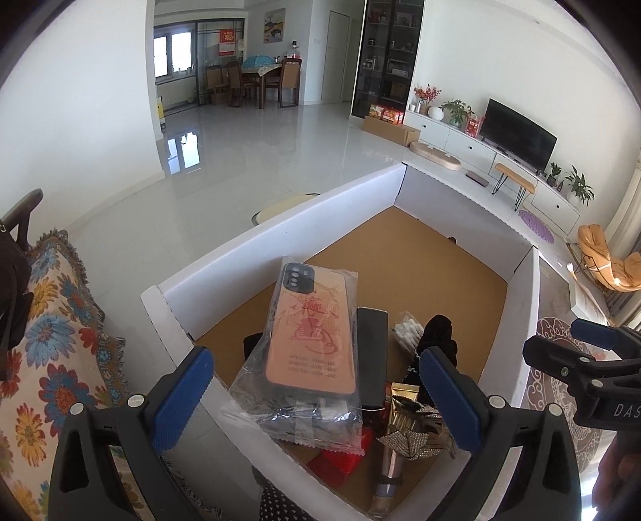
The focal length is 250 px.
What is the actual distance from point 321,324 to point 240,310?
0.122m

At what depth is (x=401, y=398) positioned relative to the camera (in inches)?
7.54

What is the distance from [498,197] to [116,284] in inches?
122.58

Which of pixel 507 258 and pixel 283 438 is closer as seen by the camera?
pixel 283 438

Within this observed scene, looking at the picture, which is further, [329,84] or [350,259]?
[329,84]

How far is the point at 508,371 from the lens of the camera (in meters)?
0.183

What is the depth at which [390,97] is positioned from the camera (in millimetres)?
2442

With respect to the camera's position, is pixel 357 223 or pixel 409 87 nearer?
pixel 357 223

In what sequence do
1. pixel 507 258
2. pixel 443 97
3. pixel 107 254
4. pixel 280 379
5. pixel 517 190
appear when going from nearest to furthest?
pixel 280 379 < pixel 507 258 < pixel 107 254 < pixel 517 190 < pixel 443 97

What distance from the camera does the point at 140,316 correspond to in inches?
33.04

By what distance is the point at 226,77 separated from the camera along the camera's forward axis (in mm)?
3277

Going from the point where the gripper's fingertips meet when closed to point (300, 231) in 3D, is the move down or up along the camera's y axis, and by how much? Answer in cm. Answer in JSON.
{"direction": "up", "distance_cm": 9.2}

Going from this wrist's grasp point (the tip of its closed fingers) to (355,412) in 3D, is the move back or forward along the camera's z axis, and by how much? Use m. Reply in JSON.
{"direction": "forward", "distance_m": 0.027}

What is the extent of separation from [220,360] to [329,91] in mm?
4961

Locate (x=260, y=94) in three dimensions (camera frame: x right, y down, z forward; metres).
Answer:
(-0.871, -3.029, 3.167)

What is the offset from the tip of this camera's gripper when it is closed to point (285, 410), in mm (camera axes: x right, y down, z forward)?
(-18, 52, 15)

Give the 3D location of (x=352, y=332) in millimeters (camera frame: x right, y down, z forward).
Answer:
(35, 49, 218)

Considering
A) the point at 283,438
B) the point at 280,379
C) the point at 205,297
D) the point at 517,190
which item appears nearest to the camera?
the point at 283,438

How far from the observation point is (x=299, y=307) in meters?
0.227

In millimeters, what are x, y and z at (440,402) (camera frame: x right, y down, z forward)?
(49, 48, 77)

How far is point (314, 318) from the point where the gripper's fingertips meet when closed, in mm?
90

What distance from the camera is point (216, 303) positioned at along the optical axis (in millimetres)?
254

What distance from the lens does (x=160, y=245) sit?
1.117m

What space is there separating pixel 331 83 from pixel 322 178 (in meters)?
3.431

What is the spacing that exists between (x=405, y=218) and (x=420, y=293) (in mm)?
188

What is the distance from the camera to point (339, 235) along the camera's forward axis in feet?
1.262

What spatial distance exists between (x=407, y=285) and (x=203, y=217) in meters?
1.280
